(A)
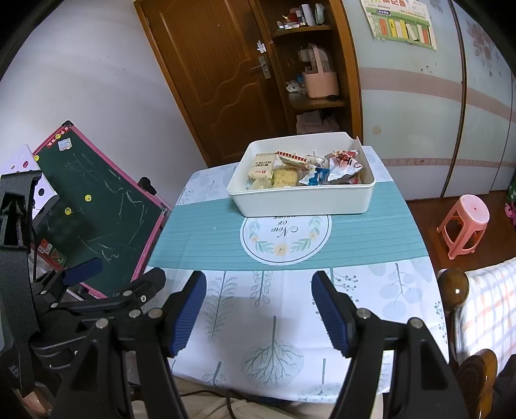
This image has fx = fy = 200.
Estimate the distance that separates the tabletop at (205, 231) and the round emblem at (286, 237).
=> 20.7 cm
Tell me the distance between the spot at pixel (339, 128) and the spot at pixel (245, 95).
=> 78.4 cm
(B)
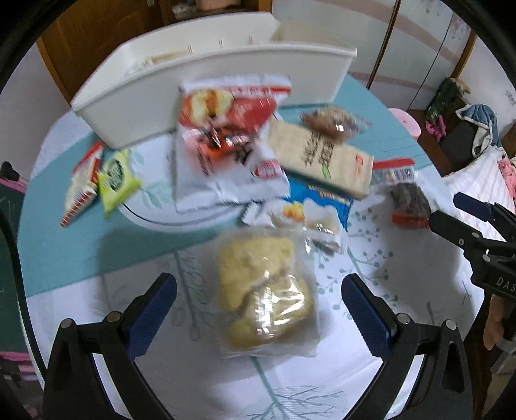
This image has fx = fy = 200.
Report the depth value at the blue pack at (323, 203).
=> 14.1 cm
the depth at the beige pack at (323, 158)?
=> 16.2 cm
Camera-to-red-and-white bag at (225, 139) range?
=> 12.4 cm
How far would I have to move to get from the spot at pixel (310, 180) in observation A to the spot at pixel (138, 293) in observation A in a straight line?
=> 37.9 cm
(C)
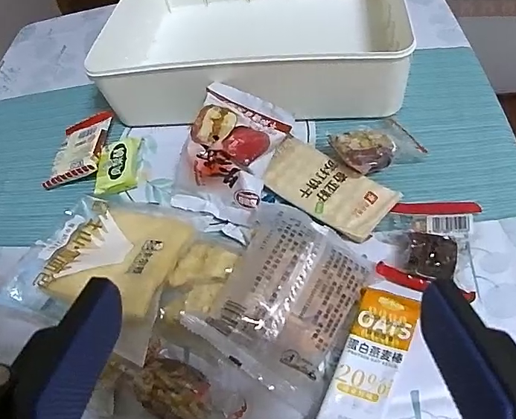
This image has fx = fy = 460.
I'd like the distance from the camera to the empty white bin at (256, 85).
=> 40.1 cm
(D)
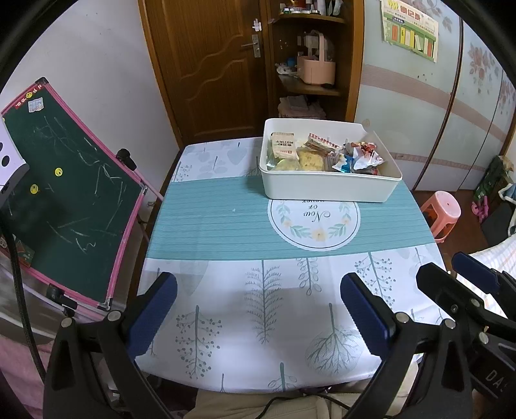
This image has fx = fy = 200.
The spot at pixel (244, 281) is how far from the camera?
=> 33.4 cm
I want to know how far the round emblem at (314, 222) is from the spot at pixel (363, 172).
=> 19.0 cm
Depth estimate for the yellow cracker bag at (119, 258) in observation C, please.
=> 33.8 cm
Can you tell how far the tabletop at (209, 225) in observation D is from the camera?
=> 41.3 cm
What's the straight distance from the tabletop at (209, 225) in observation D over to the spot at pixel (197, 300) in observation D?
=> 15.9 cm
